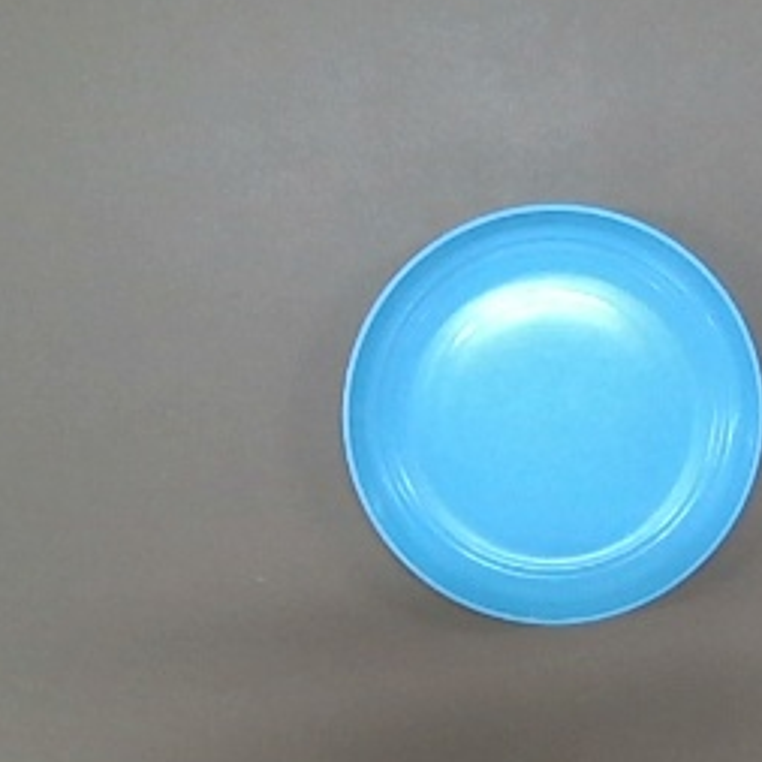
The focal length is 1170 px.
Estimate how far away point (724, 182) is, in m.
0.557
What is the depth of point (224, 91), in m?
0.546
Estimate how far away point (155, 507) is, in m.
0.575
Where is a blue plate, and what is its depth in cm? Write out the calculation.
Position in the image: (552, 393)
Edges: (554, 206), (554, 621)
Apparent size = 621 - 206 = 415 px
True size ~ 19.6 cm
Distance from the camera = focal length * true size / apparent size = 1170 * 19.6 / 415 = 55.3 cm
